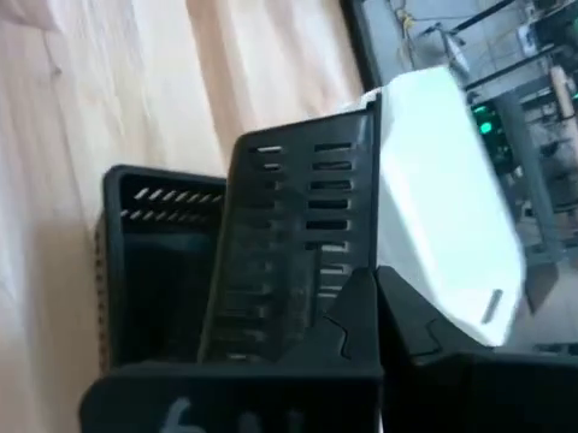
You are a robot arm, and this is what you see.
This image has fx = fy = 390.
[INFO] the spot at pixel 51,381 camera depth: 19 centimeters.
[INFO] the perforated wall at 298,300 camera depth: 13 centimeters.
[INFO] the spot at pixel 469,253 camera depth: 33 centimeters.
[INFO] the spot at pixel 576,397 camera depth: 3 centimeters.
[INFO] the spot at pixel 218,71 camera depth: 33 centimeters.
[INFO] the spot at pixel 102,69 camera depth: 25 centimeters.
